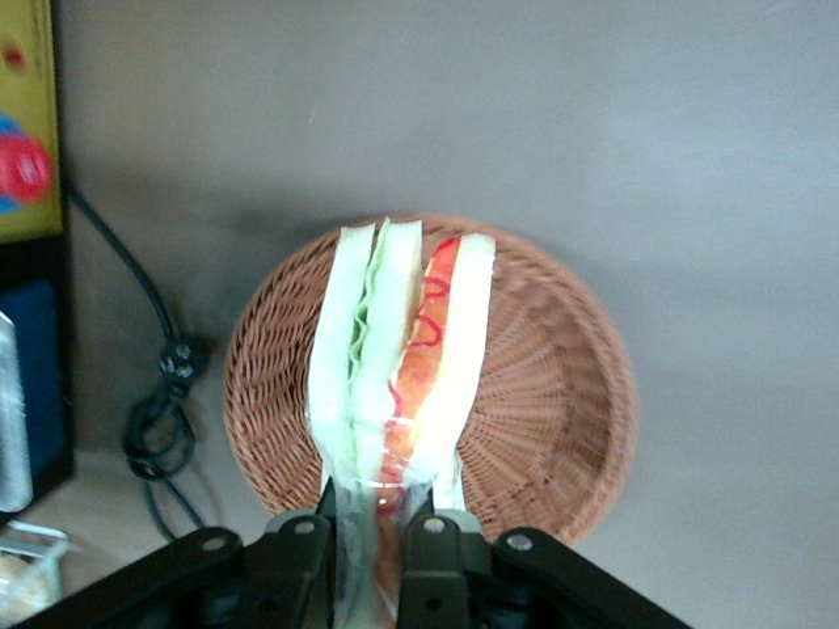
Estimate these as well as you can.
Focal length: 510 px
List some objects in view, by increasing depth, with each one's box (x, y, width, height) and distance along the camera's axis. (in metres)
yellow control box: [0, 0, 63, 244]; 0.346 m
brown wicker basket: [224, 215, 412, 329]; 0.398 m
black coiled cable: [64, 182, 144, 359]; 0.450 m

